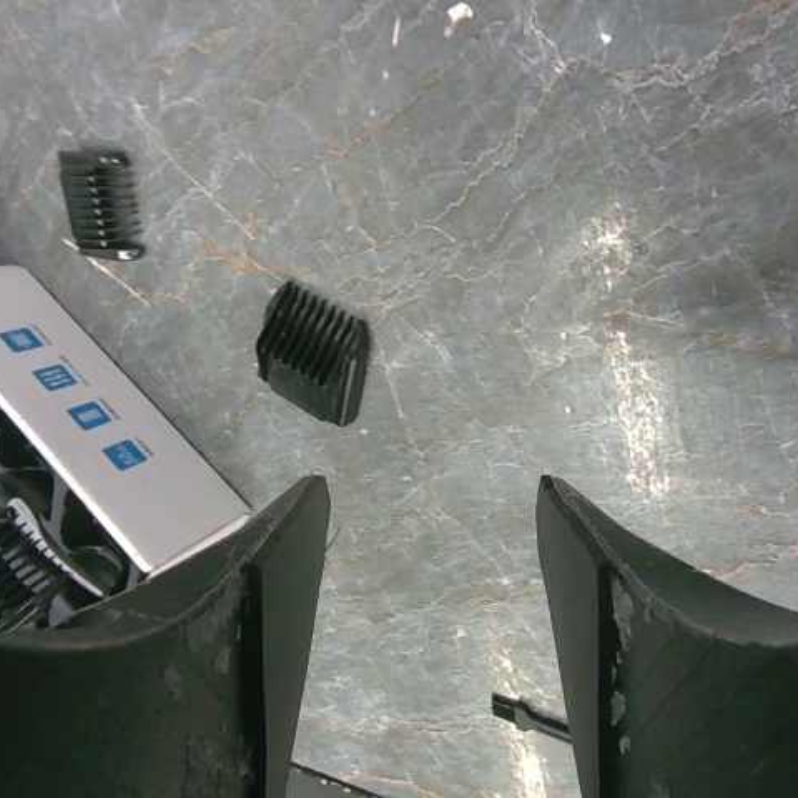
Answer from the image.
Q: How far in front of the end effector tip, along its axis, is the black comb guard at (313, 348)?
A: ~10 cm
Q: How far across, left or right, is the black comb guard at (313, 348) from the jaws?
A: 5 cm to the left
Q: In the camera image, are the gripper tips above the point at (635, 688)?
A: yes
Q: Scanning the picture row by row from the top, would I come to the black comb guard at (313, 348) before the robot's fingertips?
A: yes
